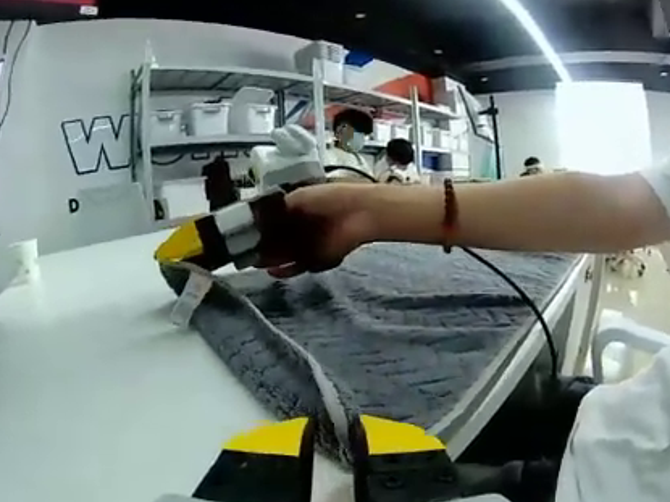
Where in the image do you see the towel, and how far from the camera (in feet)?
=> column 427, row 325, 1 foot
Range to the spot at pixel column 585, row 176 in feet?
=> 1
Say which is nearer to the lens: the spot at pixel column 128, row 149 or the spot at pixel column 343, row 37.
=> spot at pixel column 128, row 149
